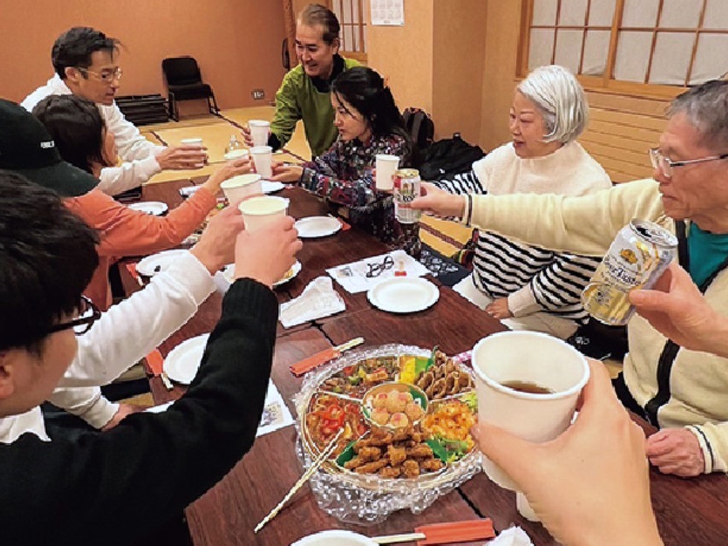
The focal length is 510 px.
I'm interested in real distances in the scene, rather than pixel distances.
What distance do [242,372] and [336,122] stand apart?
5.93ft

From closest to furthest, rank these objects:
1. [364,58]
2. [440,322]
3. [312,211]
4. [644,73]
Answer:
[440,322]
[312,211]
[644,73]
[364,58]

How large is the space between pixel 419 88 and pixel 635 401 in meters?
4.72

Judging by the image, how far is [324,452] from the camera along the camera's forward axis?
101cm

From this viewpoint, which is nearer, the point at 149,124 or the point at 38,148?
the point at 38,148

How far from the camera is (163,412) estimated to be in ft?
2.48

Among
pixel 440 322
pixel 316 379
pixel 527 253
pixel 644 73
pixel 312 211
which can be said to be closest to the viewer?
pixel 316 379

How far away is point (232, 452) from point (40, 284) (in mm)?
349

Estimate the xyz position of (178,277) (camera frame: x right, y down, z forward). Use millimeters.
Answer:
(-418, 10, 1184)

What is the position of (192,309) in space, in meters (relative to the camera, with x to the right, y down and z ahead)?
(-0.39, 0.08, 1.21)

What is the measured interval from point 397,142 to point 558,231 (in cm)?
101

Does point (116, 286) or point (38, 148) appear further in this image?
point (116, 286)

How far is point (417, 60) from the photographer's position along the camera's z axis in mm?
5364

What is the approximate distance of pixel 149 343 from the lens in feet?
4.04

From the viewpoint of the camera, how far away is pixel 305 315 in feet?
4.97

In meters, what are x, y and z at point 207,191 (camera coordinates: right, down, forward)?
(-0.58, -0.31, 1.92)

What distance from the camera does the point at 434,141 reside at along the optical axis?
18.0 feet

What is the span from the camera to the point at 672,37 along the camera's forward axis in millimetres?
3800

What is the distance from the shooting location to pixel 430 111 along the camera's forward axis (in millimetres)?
5388

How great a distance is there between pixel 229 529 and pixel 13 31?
914 centimetres

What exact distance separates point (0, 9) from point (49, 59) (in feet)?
2.61

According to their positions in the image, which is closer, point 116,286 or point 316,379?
point 316,379

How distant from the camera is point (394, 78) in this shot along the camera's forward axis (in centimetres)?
583
